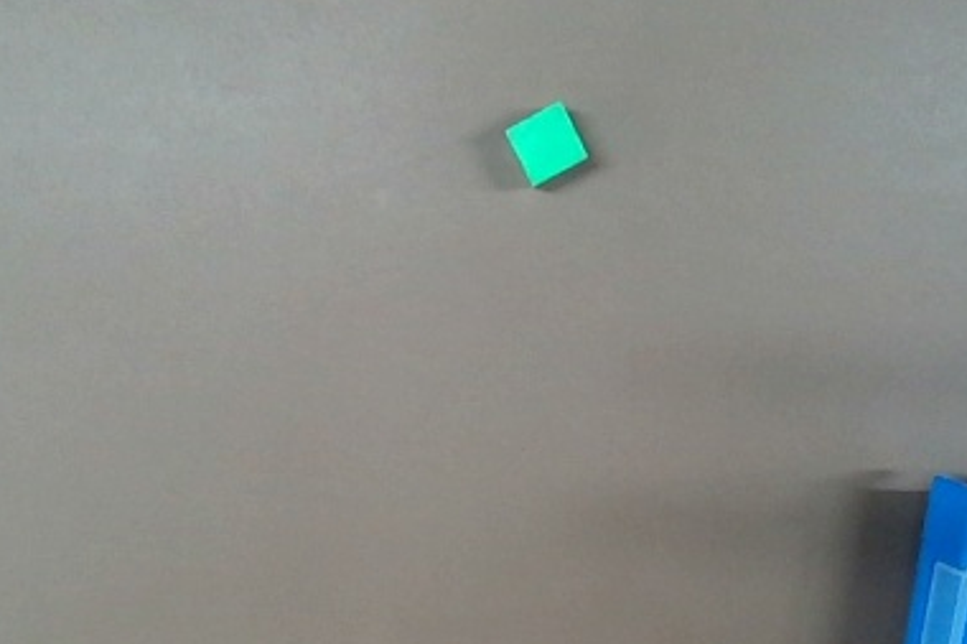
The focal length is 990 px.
Set the gripper width for the green cube at pixel [548, 146]: how wide is it in centimetres? Number only. 3.6
what depth is the green cube at pixel [548, 146] at
(Unit: centimetres) Number only. 54.6
